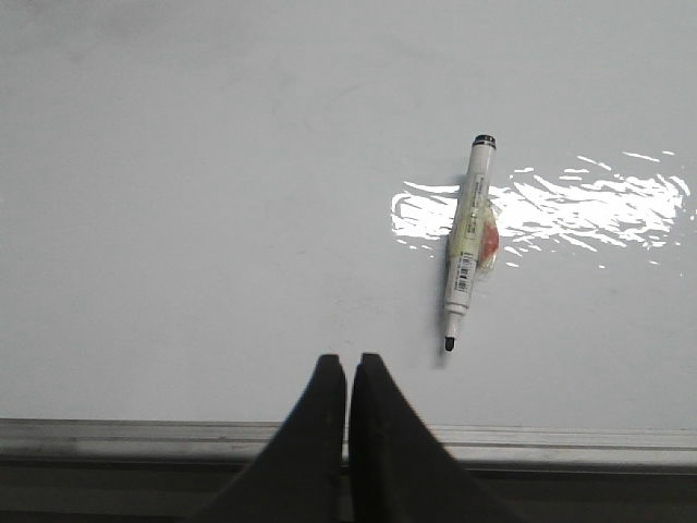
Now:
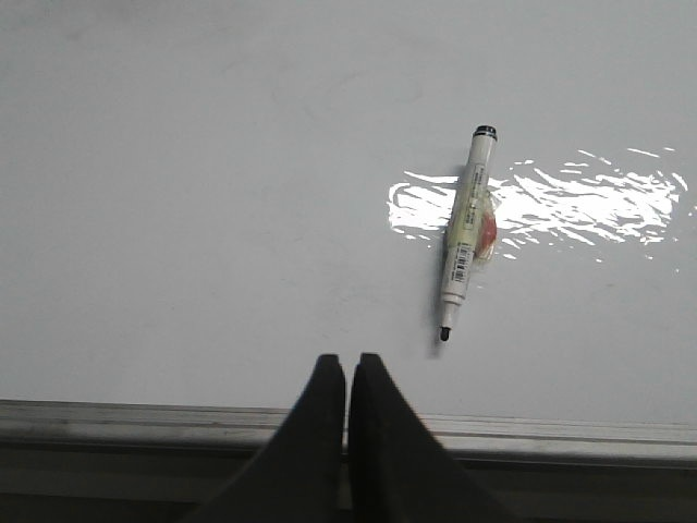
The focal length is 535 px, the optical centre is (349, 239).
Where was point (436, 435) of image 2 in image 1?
[440, 440]
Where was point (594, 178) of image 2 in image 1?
[594, 183]
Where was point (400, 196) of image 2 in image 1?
[401, 207]
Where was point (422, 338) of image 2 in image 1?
[426, 348]
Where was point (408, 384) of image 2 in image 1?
[414, 394]
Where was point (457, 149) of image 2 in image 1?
[457, 159]
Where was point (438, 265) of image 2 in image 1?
[441, 275]
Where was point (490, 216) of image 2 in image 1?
[492, 225]
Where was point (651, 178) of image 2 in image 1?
[652, 182]
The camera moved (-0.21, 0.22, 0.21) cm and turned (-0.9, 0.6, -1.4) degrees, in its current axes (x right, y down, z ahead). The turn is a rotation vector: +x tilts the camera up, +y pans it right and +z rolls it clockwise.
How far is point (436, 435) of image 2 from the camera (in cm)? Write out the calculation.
Same point in image 1: (440, 440)
Lens distortion: small
Without the rotation = (440, 440) rotated by (0.9, -0.6, 1.4) degrees = (429, 432)
Parallax in x = 429 − 436 = -7 px, too small to triangulate
Depth ≈ 29.3 cm
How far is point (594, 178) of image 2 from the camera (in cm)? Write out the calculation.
Same point in image 1: (594, 183)
Lens distortion: small
Without the rotation = (594, 183) rotated by (0.9, -0.6, 1.4) degrees = (589, 181)
Parallax in x = 589 − 594 = -5 px, too small to triangulate
Depth ≈ 36.1 cm
